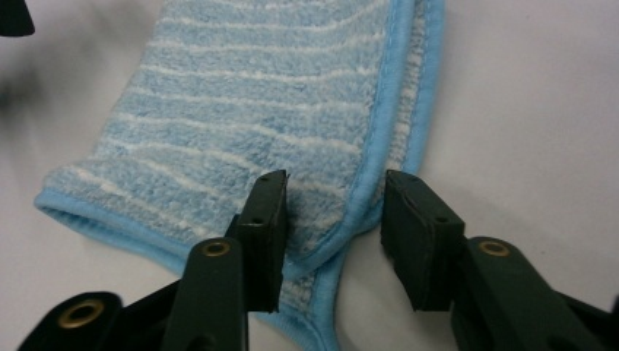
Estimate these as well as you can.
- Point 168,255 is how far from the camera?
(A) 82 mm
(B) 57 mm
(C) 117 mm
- C
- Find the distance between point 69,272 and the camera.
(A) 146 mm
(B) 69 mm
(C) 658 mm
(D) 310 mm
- A
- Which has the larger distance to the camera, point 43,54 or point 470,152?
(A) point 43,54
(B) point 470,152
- A
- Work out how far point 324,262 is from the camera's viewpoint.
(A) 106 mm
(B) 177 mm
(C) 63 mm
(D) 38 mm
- A
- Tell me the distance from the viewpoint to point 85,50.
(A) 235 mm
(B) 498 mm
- A
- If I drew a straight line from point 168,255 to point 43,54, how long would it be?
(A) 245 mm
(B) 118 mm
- A
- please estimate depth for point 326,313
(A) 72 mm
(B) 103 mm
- B
